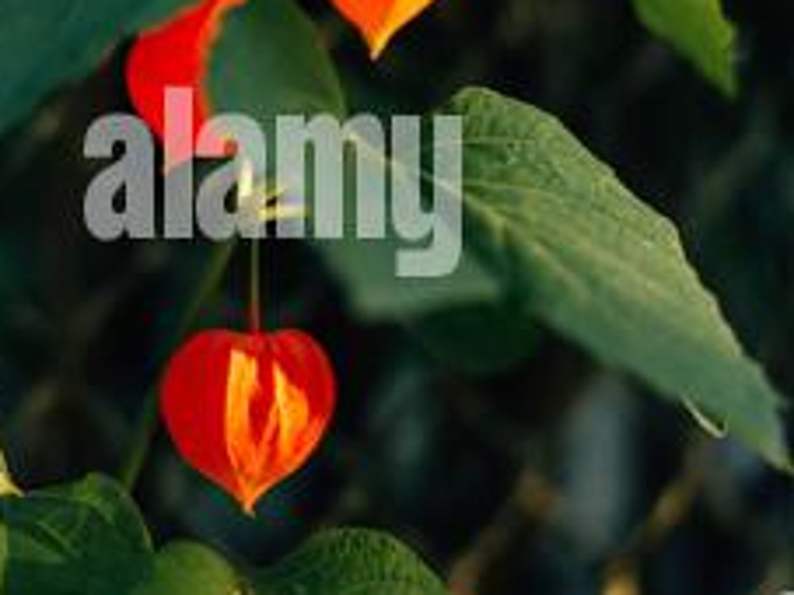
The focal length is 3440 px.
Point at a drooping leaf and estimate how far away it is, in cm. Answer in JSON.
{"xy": [540, 253], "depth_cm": 72.0}
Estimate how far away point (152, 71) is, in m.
0.789
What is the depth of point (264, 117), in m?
0.706
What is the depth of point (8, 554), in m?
0.798
